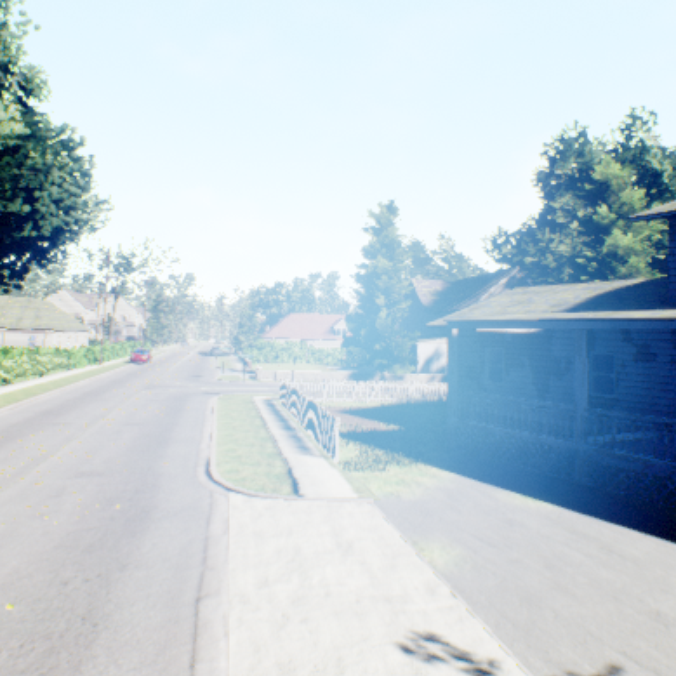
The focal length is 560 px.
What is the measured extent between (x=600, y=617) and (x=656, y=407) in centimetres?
1276

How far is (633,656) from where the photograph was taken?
7069mm

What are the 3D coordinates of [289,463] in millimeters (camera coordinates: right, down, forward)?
(-1365, 3419, 16093)

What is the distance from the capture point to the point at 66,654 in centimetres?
662

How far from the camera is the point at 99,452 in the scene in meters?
16.9

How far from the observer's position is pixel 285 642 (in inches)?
273

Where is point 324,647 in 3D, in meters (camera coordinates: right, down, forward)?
(-0.16, 3.50, 6.84)

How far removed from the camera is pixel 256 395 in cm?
3357

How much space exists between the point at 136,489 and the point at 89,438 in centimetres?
683

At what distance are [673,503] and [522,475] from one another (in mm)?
3755

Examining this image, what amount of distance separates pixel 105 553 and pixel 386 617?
15.6 feet

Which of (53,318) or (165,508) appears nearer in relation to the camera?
(165,508)

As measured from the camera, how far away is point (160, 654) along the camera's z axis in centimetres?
668

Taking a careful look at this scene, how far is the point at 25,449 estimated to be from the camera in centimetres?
1703

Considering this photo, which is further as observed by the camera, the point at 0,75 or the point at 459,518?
the point at 0,75

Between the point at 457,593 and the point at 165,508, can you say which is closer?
the point at 457,593

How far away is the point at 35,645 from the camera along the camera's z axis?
22.2 feet

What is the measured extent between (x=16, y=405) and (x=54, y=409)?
79.0 inches

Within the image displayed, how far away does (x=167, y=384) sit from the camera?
39.0 m

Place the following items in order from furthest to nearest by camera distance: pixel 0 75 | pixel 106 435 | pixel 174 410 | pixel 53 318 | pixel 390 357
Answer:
pixel 53 318, pixel 390 357, pixel 0 75, pixel 174 410, pixel 106 435

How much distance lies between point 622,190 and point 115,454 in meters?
33.7

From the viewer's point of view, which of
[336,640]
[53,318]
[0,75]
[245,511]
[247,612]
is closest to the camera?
[336,640]

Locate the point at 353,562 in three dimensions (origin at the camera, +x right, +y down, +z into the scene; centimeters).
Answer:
(25, 354, 940)
